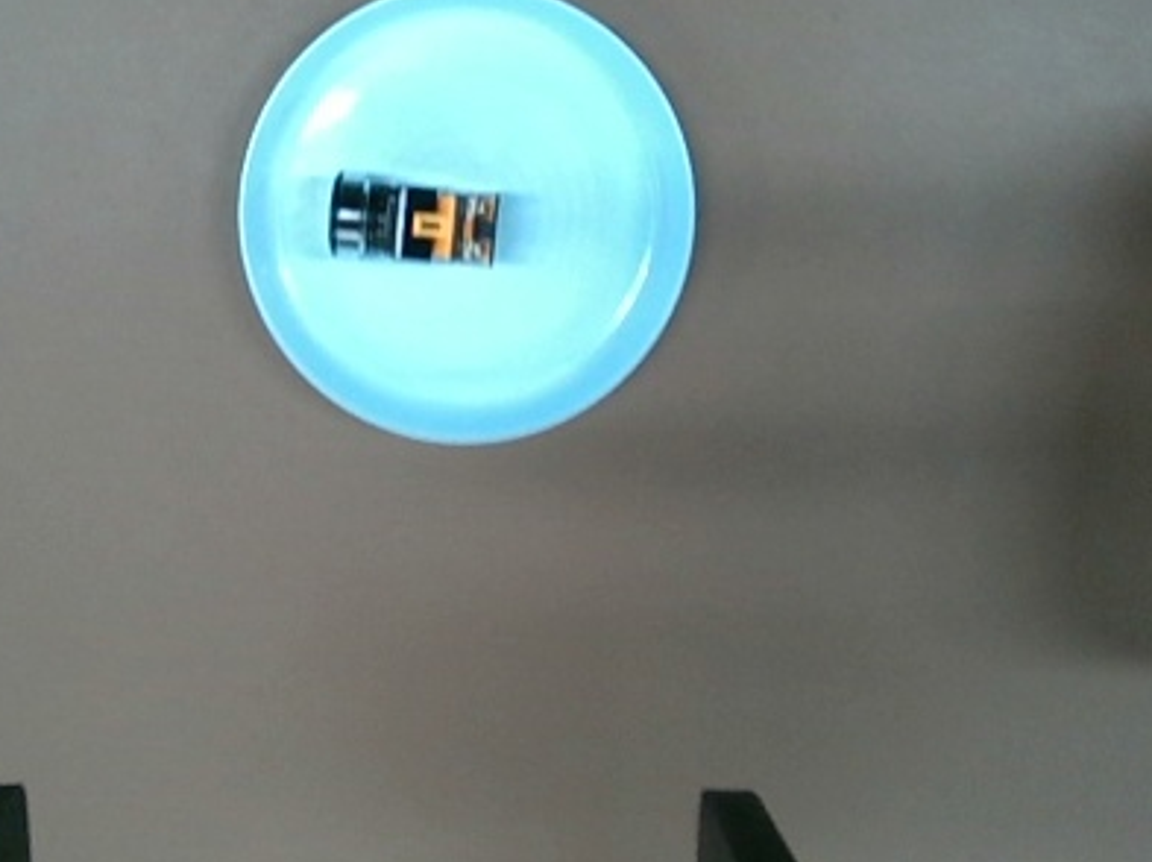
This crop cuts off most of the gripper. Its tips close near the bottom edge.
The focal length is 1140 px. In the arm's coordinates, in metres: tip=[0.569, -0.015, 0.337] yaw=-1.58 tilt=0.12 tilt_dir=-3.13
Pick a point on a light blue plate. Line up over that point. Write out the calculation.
Light blue plate: at (461, 86)
Going straight down, the gripper lands at: (408, 406)
Gap right in the image ≈ 0.024 m
Gap up in the image ≈ 0.132 m
Image right, in the arm's axes = (cos(yaw), sin(yaw)) = (cos(-1.58), sin(-1.58)) = (-0.009, -1.000)
Image up, in the arm's axes = (-sin(yaw), cos(yaw)) = (1.000, -0.009)
Move = gap right · image right + gap up · image up = 0.024 · (-0.009, -1.000) + 0.132 · (1.000, -0.009) = (0.132, -0.025) m
New position = tip + move = (0.569, -0.015) + (0.132, -0.025) = (0.701, -0.040) m
Length of the move = √(0.132² + (-0.025)²) = 0.134 m
Lined up to begin with (within 0.02 m)? 0.134 ≥ 0.02, so no
